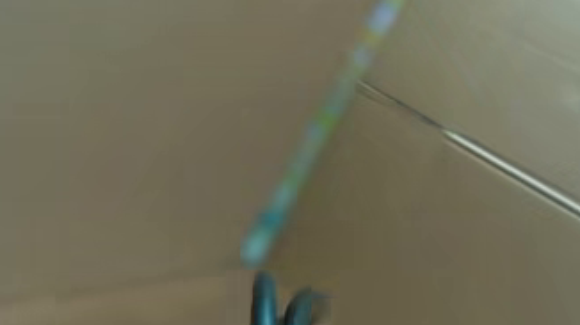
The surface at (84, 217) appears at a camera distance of 79.0 cm.
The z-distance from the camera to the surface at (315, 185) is 116.8 cm.
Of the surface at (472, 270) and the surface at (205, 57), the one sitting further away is the surface at (472, 270).
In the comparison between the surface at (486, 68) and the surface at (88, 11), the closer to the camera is the surface at (88, 11).
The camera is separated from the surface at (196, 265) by 107.4 cm.
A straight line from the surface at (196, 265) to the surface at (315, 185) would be 28.6 cm long.
